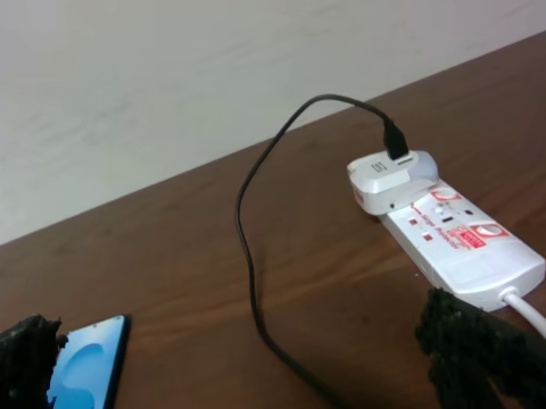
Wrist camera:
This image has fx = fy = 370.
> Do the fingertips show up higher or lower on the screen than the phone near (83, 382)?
Higher.
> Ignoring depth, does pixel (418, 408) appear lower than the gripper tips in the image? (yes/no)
Yes.
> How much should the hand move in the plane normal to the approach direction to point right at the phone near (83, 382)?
Left: 12.4 cm / down: 20.8 cm.
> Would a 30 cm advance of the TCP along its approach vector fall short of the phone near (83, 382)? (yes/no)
No.
